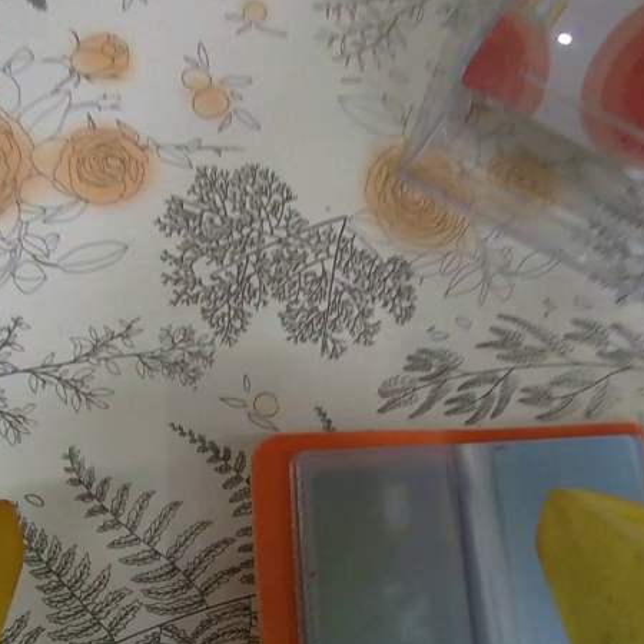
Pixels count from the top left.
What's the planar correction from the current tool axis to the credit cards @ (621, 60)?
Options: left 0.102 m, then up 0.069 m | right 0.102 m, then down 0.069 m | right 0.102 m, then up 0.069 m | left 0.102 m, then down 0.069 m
right 0.102 m, then up 0.069 m
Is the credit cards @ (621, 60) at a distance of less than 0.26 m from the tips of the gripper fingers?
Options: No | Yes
Yes
